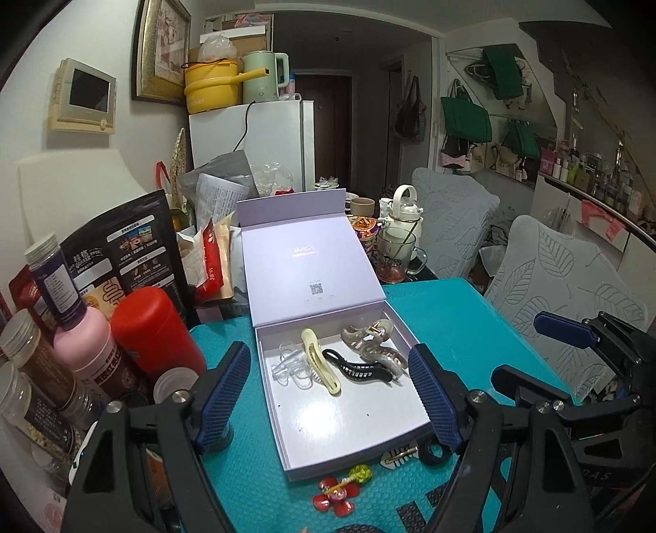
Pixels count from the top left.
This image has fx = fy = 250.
Along the camera's viewing axis, pixel (461, 157) is 157.8 centimeters out.
The camera sees pixel (413, 415) at a depth of 29.4 centimeters.
Checking pixel (246, 254) against pixel (162, 437), the farther from the camera turns out to be pixel (246, 254).
The scene depth at pixel (156, 299) is 27.0 centimeters.
Ranking pixel (485, 386) and pixel (232, 82) by depth, the farther comes out as pixel (232, 82).
The real-world distance between pixel (162, 437) and pixel (232, 82) is approximately 105.2 centimeters.
The distance from pixel (156, 299) to pixel (485, 386) is 49.6 centimeters.
